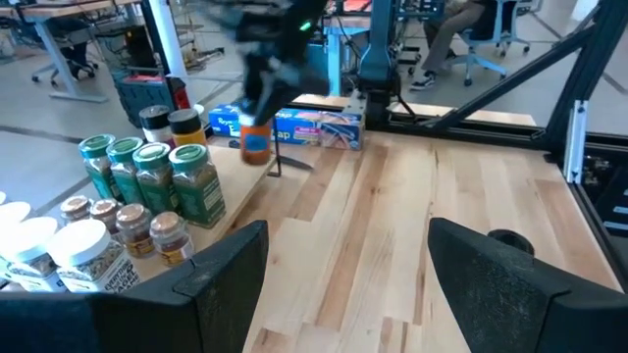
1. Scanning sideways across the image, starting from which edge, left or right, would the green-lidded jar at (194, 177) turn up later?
Right.
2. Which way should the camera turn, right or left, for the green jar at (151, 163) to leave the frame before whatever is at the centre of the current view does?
Right.
